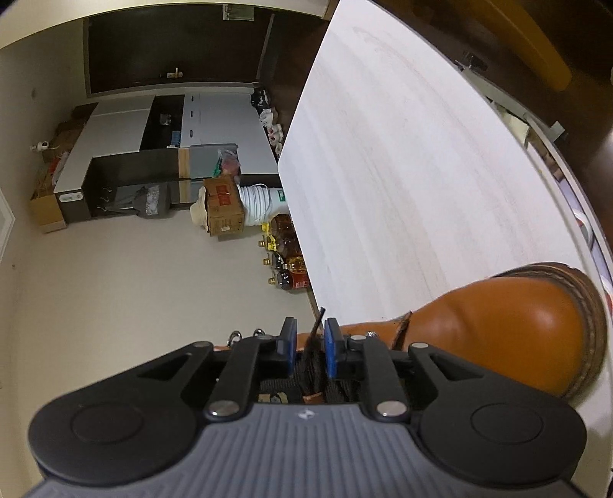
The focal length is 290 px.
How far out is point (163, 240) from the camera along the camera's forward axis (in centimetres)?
204.5

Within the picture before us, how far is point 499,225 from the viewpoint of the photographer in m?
0.18

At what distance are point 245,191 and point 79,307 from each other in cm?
157.5

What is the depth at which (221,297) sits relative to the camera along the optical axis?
197.0cm

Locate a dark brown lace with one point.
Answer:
[314,333]

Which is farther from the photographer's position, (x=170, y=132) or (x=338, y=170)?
(x=170, y=132)

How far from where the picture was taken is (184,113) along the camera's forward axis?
244.5 cm

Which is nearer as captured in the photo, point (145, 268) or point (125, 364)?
point (125, 364)

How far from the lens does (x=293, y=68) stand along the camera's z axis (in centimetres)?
201.1

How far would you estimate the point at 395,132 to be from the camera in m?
0.27

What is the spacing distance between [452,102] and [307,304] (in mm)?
2031

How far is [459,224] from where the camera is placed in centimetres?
21.6

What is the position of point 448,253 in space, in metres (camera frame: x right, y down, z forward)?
(0.124, -0.007, 0.231)

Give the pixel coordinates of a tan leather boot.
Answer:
(509, 329)

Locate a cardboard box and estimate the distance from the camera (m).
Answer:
[224, 208], 2.014 m

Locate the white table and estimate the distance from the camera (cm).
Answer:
[402, 172], 27.0 cm

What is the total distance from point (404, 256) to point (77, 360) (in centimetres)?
205.7

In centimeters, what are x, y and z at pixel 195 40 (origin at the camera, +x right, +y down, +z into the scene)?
(-125.8, -241.9, 221.0)

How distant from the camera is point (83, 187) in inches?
66.34

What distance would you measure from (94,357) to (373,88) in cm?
204.6

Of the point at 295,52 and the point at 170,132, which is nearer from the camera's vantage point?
the point at 295,52
